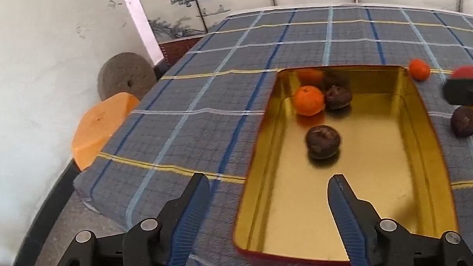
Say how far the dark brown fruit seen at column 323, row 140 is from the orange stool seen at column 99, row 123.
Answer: About 82.8 cm.
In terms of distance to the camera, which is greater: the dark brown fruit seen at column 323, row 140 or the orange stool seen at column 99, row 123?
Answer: The orange stool.
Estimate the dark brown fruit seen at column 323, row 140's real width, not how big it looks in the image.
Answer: About 3.7 cm.
